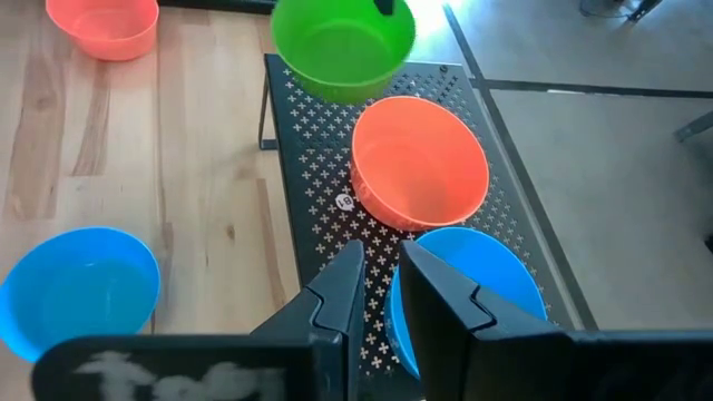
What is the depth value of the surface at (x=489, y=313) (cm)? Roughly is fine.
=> It's roughly 6 centimeters from the lens.
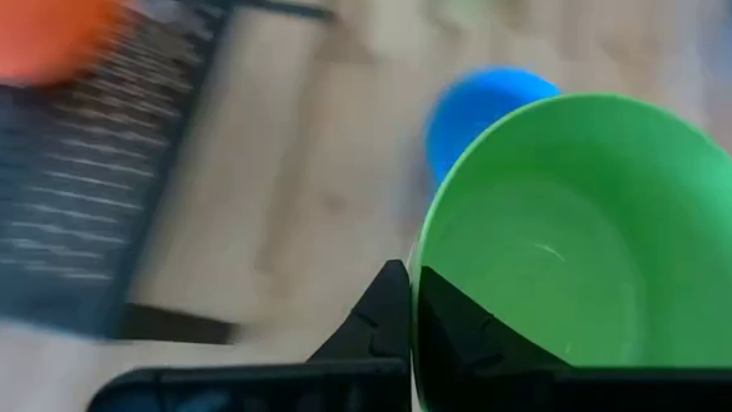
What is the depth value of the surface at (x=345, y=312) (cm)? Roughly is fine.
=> It's roughly 31 centimeters from the lens.
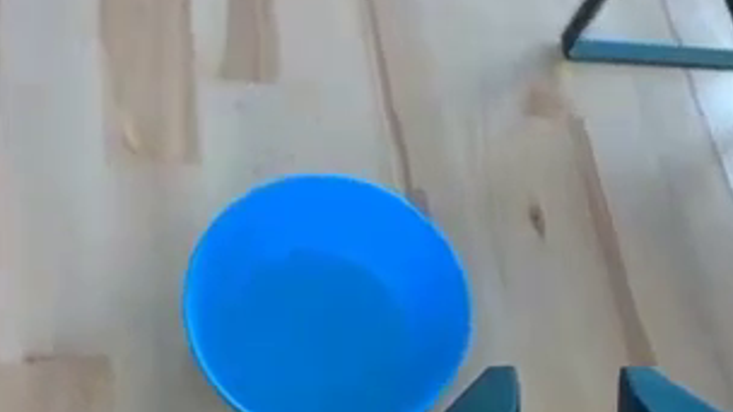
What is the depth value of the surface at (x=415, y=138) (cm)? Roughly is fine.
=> It's roughly 44 centimeters from the lens.
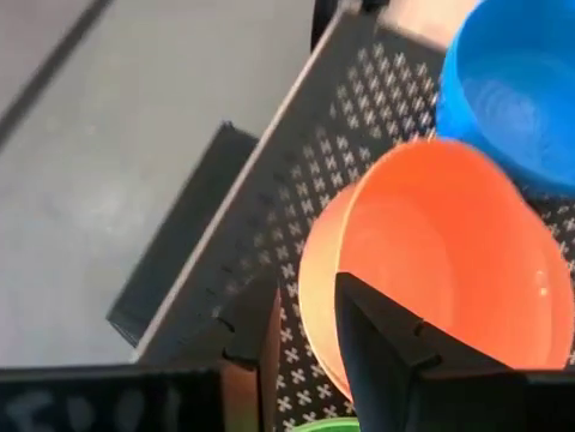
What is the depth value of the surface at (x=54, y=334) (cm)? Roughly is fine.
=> It's roughly 120 centimeters from the lens.
